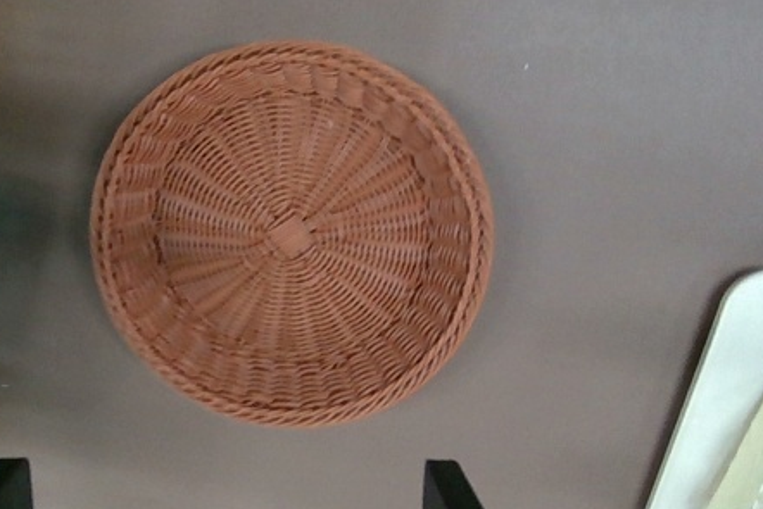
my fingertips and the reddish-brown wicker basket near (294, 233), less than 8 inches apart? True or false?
false
